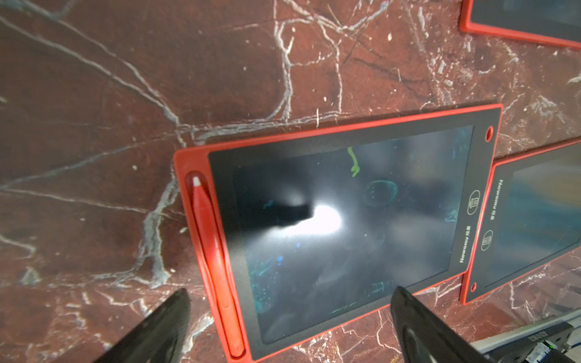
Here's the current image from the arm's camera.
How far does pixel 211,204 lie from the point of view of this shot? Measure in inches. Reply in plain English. Pixel 211,204 appears at a camera distance of 4.1in.
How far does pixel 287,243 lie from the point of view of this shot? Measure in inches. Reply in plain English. Pixel 287,243 appears at a camera distance of 4.9in.
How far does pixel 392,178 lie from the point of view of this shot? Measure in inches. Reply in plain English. Pixel 392,178 appears at a camera distance of 5.4in.
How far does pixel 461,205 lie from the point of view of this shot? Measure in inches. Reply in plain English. Pixel 461,205 appears at a camera distance of 6.5in.
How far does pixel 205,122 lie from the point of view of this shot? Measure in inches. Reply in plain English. Pixel 205,122 appears at a camera distance of 3.8in.
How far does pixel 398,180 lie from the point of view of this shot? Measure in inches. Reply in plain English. Pixel 398,180 appears at a camera distance of 5.4in.
